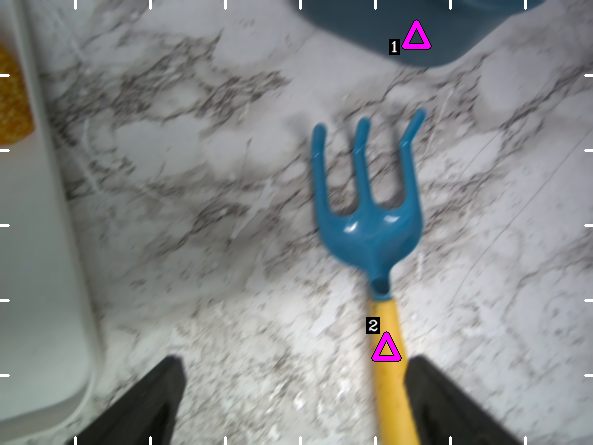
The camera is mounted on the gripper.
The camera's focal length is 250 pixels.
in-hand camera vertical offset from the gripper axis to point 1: Up 5 inches
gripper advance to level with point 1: 4 inches
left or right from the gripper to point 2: Right
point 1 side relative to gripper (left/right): Right
